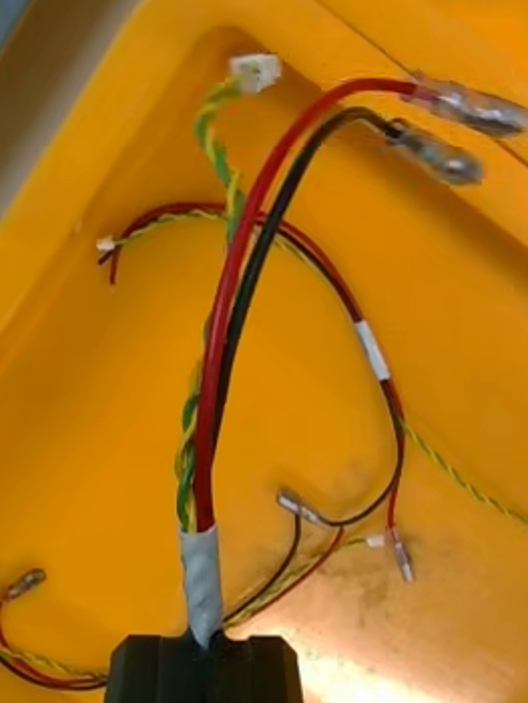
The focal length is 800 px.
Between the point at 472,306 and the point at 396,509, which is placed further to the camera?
the point at 396,509

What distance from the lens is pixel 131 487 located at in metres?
0.31

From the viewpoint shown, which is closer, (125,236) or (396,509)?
(125,236)

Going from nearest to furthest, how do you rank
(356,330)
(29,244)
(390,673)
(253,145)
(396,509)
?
(29,244) → (253,145) → (356,330) → (396,509) → (390,673)

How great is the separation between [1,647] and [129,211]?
0.660 feet

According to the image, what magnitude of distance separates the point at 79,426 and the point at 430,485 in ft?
0.43

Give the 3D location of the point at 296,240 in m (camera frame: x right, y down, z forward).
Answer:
(0.011, -0.037, 0.264)

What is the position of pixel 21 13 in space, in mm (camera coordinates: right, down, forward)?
(-69, -96, 212)

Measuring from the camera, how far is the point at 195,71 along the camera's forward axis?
0.652 ft

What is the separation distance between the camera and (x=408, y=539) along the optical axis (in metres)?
0.31

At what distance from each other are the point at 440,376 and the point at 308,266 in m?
0.06

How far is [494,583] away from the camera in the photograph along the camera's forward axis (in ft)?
1.05

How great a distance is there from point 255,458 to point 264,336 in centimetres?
4.9

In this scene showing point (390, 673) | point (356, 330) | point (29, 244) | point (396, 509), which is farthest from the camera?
point (390, 673)

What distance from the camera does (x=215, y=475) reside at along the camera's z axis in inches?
11.92

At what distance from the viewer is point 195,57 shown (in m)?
0.19

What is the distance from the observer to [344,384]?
28.7cm

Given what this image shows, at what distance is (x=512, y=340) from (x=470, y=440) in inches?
1.60

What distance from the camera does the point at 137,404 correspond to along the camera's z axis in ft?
0.96

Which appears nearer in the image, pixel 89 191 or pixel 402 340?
pixel 89 191

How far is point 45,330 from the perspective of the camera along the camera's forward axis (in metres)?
0.28

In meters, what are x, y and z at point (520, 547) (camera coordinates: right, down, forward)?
(0.096, 0.073, 0.313)

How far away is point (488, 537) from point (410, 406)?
6.3cm
